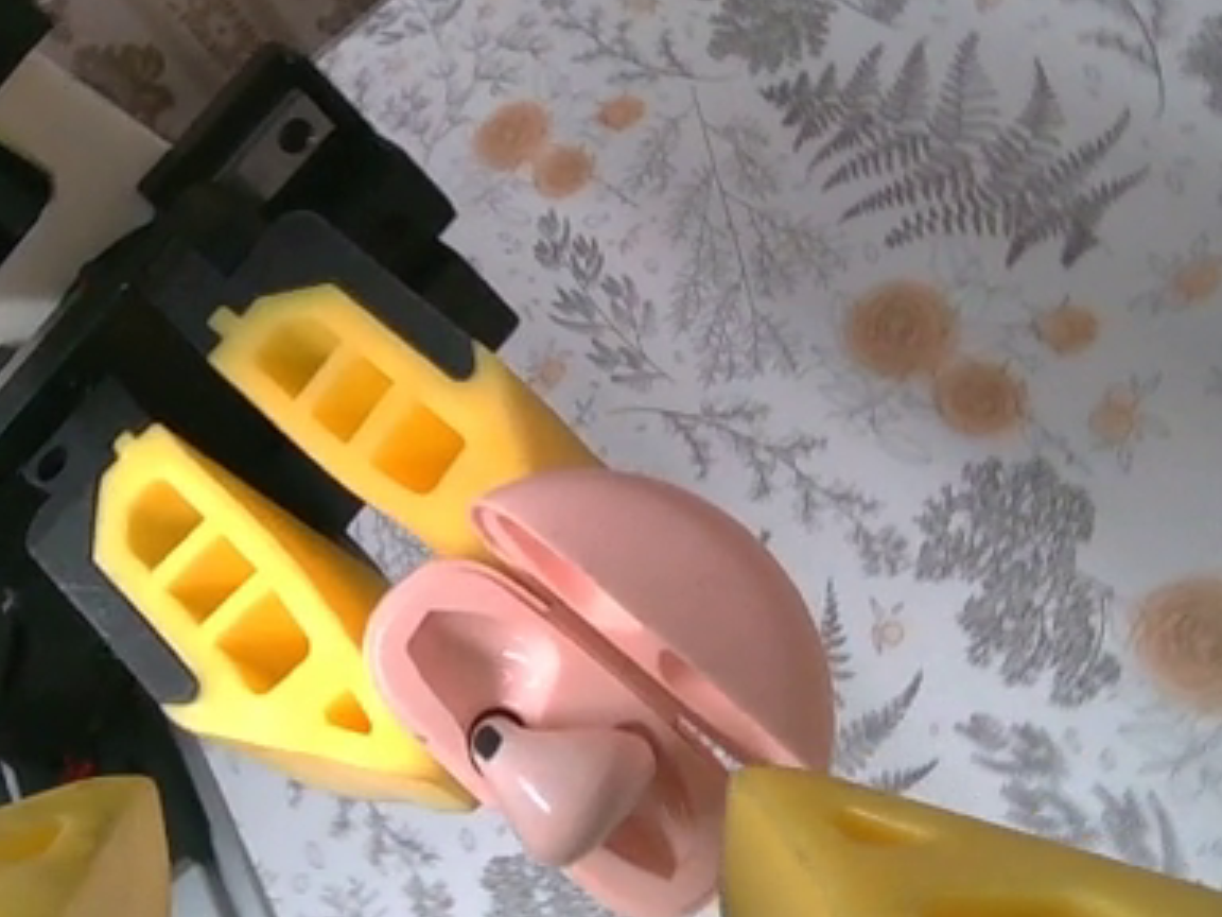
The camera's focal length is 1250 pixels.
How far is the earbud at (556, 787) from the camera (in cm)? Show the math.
True span ≈ 1.3 cm
Edges: (547, 861), (564, 731)
Span in pixels = √((564 − 547)² + (861 − 731)²) = 131 px
Depth = focal length × true span ÷ span in pixels = 1250 × 1.3 ÷ 131 = 12.4 cm
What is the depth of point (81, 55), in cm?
71.6
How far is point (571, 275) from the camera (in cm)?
54.7
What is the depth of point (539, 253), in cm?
56.2
